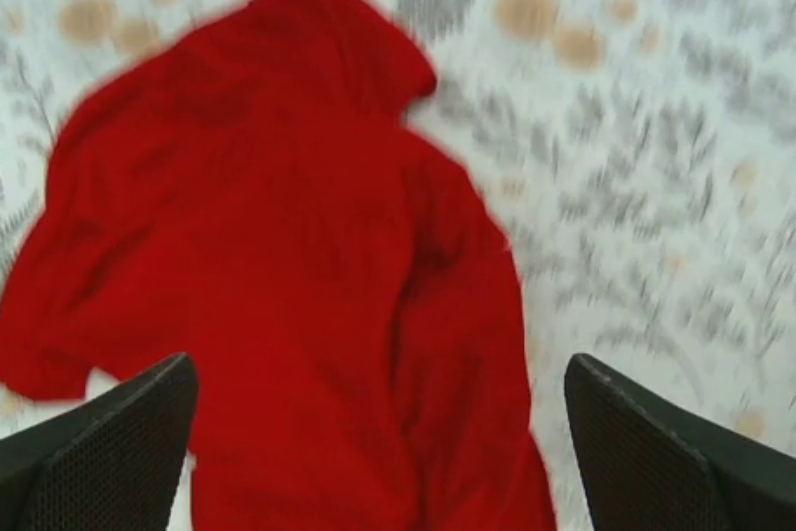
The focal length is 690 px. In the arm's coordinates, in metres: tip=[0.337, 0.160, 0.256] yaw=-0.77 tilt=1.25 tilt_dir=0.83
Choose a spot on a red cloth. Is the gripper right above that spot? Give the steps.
Red cloth: pixel (248, 216)
Where the gripper would land: (411, 467)
Offset right in the image ≈ -0.088 m
Offset up in the image ≈ 0.132 m
Image right, in the arm's axes = (cos(yaw), sin(yaw)) = (cos(-0.77), sin(-0.77)) = (0.718, -0.696)
Image up, in the arm's axes = (-sin(yaw), cos(yaw)) = (0.696, 0.718)
Move = offset right * image right + offset up * image up = -0.088 * (0.718, -0.696) + 0.132 * (0.696, 0.718) = (0.029, 0.156) m
New position = tip + move = (0.337, 0.160) + (0.029, 0.156) = (0.366, 0.316) m
Distance to move = sqrt(0.029^2 + 0.156^2) = 0.159 m
Lined up (within 0.02 m)? 0.159 >= 0.02, so no
